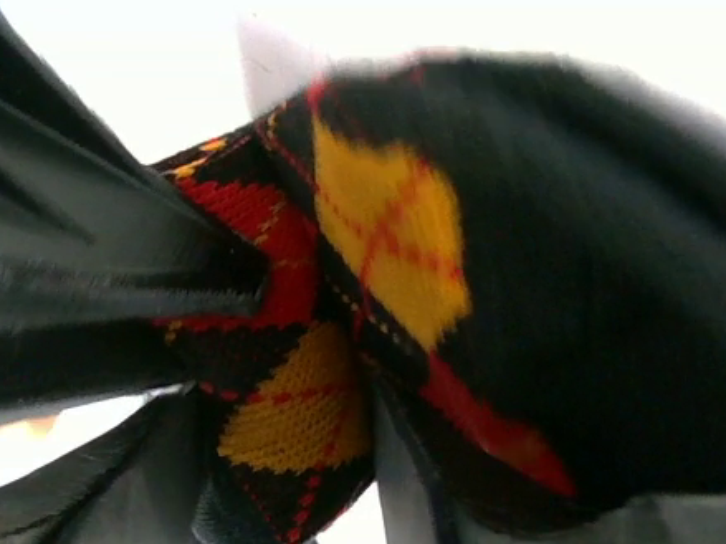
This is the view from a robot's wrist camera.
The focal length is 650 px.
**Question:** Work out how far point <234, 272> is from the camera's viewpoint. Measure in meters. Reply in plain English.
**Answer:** The camera is separated from point <234, 272> by 0.112 meters.

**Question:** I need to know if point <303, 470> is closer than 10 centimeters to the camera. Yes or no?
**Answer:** No.

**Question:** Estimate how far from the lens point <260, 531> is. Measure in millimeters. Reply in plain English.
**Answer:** The z-distance from the camera to point <260, 531> is 132 millimeters.

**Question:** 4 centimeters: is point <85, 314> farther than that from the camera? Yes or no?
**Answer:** Yes.

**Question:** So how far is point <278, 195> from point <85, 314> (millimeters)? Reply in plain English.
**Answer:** Straight-line distance, point <278, 195> to point <85, 314>: 47 millimeters.

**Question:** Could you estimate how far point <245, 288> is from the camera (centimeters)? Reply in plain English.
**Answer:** Relative to the camera, point <245, 288> sits at a depth of 11.3 centimeters.

